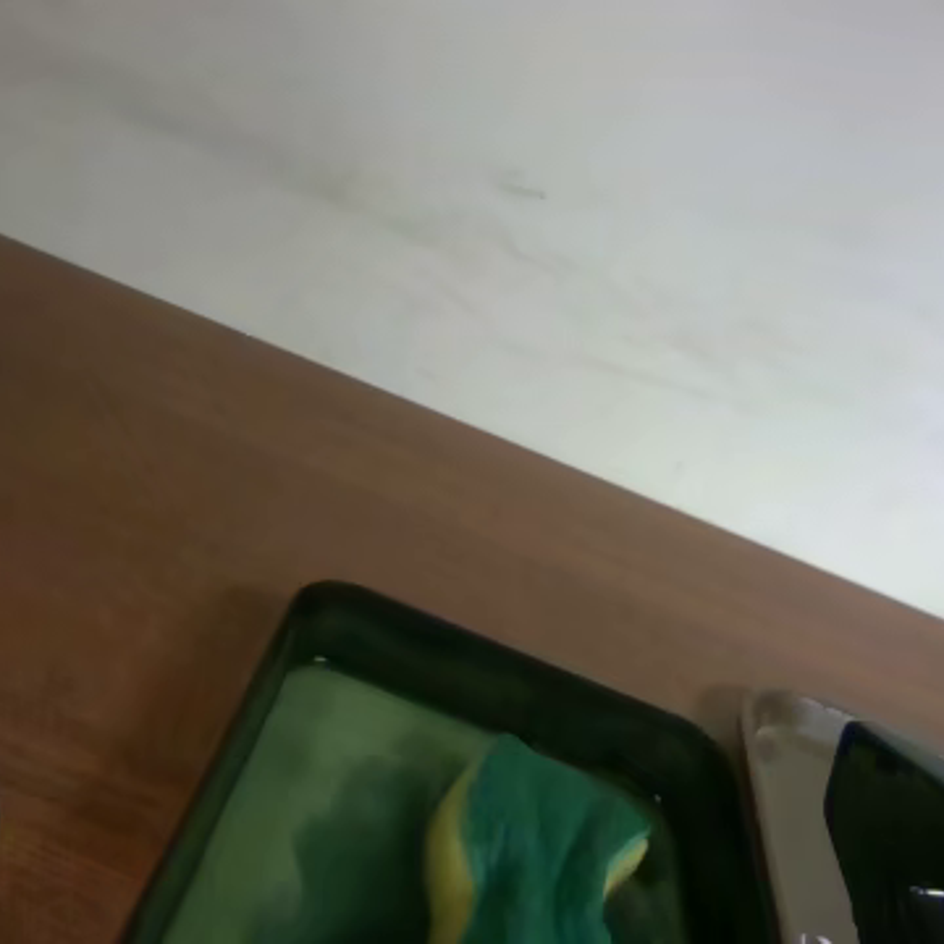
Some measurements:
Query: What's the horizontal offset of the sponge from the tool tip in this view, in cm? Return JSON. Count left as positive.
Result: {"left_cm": -3.9}
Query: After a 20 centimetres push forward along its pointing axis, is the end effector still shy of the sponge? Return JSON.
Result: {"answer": false}
